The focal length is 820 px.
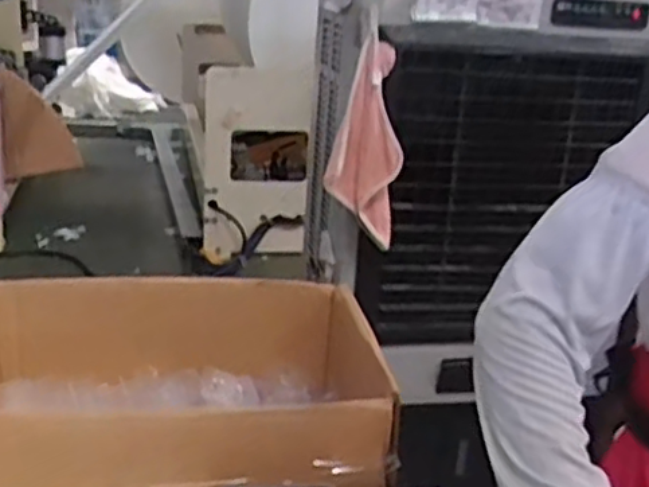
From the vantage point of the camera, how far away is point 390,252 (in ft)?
5.785

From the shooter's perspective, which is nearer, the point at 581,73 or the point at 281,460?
the point at 281,460

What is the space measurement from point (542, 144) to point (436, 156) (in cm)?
24.8

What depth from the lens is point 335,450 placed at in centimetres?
101.1

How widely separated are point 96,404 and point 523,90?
1.065 meters

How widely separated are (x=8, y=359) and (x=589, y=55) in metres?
1.275

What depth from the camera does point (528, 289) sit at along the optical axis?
716 millimetres

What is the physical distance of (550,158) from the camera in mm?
1814

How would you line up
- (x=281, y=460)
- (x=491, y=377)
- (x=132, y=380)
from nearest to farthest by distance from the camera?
(x=491, y=377), (x=281, y=460), (x=132, y=380)

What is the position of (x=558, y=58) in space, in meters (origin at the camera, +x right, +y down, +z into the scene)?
(0.491, -0.388, 1.724)

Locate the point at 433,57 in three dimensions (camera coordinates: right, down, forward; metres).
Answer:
(0.220, -0.377, 1.663)

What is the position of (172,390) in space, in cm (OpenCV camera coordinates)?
(-24.3, 23.6, 132.0)

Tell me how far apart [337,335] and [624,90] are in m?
0.913

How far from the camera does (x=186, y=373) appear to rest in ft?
4.405

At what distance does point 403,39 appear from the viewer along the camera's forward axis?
1.626 m

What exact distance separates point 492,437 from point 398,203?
3.562 ft

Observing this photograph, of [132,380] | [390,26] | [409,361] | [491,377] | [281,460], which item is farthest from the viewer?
[409,361]

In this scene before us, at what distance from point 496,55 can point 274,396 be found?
0.833 meters

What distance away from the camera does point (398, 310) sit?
1.866m

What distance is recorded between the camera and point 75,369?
1341mm

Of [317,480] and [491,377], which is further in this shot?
[317,480]

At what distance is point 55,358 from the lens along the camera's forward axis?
132.6 centimetres

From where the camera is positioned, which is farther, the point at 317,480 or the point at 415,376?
the point at 415,376
